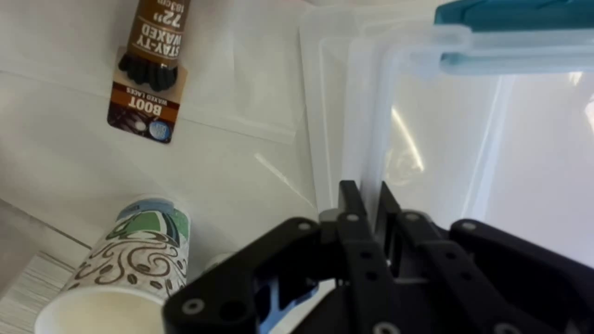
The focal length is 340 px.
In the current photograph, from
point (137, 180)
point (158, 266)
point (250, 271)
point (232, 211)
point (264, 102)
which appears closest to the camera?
point (250, 271)

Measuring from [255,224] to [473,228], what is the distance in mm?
231

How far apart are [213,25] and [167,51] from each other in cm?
3.8

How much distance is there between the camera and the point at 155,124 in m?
0.262

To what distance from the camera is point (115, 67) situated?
239mm

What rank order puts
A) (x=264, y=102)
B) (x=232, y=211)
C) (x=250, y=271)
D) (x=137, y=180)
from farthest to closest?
(x=232, y=211) > (x=137, y=180) > (x=264, y=102) > (x=250, y=271)

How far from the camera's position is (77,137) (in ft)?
0.862

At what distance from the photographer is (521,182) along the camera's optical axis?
1.095 ft

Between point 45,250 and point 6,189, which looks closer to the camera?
point 6,189

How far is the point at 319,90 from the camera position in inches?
10.36

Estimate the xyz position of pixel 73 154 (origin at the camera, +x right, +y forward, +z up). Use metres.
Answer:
(-0.179, 0.269, 0.011)

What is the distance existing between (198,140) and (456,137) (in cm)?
22.0

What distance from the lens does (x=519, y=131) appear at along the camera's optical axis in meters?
0.303

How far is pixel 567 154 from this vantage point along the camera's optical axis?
32.2 centimetres

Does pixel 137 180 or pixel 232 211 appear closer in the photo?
pixel 137 180

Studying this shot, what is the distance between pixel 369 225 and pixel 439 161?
215 millimetres

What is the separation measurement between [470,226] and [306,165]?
0.187 meters

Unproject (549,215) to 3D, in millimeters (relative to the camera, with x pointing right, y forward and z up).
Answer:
(266, 362, -50)

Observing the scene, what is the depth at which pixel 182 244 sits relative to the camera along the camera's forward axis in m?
0.271

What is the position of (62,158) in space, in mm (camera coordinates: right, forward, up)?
(-187, 270, 8)

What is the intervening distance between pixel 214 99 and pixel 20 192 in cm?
18.2

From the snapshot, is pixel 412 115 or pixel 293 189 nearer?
pixel 412 115

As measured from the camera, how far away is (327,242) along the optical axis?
0.396 ft
